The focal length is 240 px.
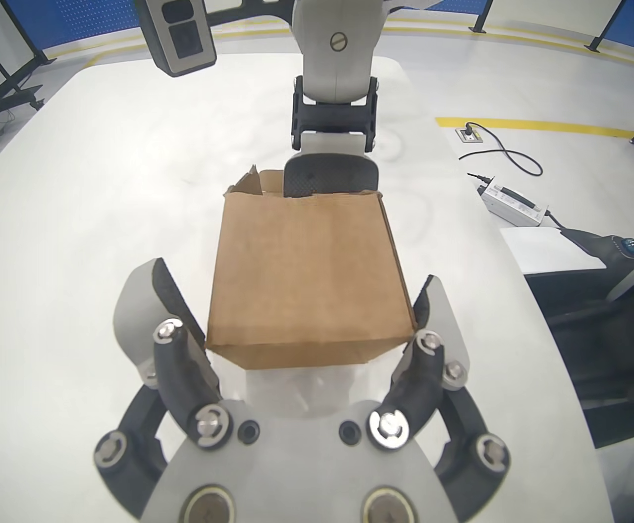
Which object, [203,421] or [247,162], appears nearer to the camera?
[203,421]

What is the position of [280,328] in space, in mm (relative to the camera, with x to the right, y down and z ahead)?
(-9, 24, 90)

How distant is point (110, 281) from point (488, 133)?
1772 mm

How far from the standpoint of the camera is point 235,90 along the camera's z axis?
1.120 ft

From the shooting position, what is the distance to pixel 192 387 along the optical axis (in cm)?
6.6

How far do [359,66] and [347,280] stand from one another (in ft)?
0.38

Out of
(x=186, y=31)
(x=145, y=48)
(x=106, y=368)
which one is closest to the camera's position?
(x=186, y=31)

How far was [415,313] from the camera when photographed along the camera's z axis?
0.10 meters

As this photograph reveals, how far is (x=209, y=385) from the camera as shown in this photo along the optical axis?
0.07 m

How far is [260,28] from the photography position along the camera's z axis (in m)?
2.13

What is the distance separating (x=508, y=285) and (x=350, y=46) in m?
0.21

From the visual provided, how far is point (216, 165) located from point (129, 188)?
9.3 centimetres

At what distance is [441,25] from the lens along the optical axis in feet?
6.97

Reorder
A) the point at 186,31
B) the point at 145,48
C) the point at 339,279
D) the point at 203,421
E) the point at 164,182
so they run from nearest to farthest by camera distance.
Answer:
1. the point at 203,421
2. the point at 339,279
3. the point at 186,31
4. the point at 164,182
5. the point at 145,48

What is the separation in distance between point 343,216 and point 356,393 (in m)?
0.11

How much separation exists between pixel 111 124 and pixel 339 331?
1.335 feet

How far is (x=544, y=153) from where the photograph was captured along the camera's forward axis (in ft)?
3.86

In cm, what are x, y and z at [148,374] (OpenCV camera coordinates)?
(-5.0, 3.5, 7.5)

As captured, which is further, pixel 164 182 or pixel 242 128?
pixel 242 128

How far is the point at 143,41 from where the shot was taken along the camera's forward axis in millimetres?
2120

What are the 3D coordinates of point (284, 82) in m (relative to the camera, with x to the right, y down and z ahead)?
(-0.028, -0.280, 0.353)

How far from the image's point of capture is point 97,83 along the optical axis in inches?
14.38

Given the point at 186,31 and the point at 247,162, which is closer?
the point at 186,31
